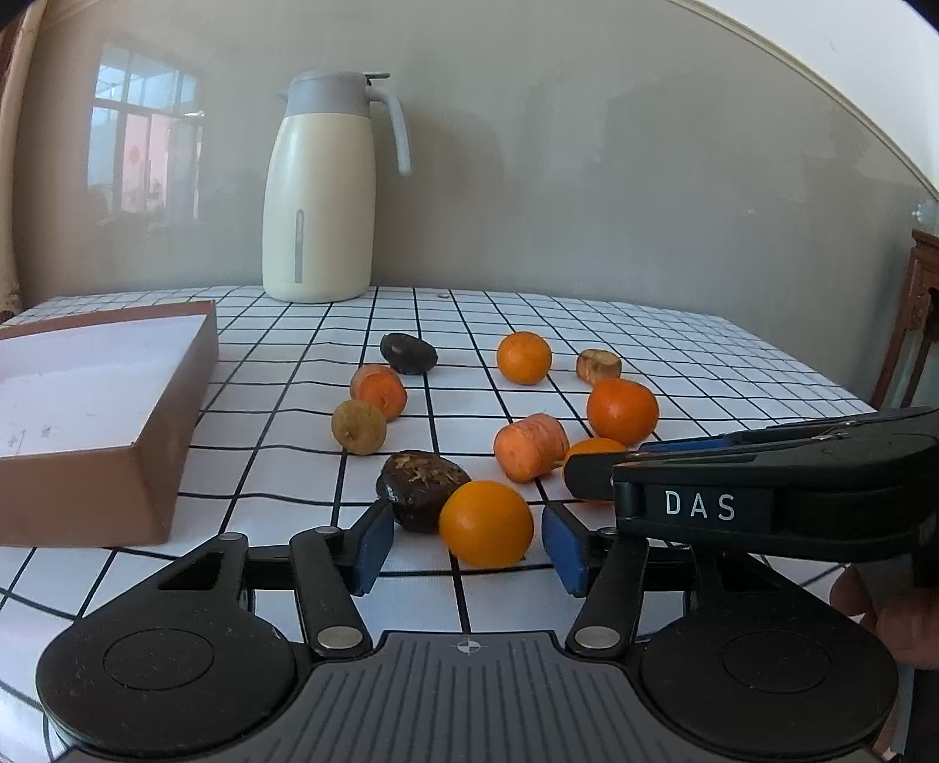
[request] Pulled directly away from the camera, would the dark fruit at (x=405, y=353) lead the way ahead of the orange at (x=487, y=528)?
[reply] Yes
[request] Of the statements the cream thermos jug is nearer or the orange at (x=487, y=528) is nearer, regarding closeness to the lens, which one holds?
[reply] The orange is nearer
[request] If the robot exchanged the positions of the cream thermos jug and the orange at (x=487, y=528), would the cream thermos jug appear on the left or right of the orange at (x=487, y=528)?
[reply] Right
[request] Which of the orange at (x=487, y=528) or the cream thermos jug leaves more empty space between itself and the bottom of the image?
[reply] The cream thermos jug
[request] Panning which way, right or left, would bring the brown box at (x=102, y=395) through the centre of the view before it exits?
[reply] Left
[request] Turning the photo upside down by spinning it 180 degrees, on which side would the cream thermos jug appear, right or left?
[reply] Right
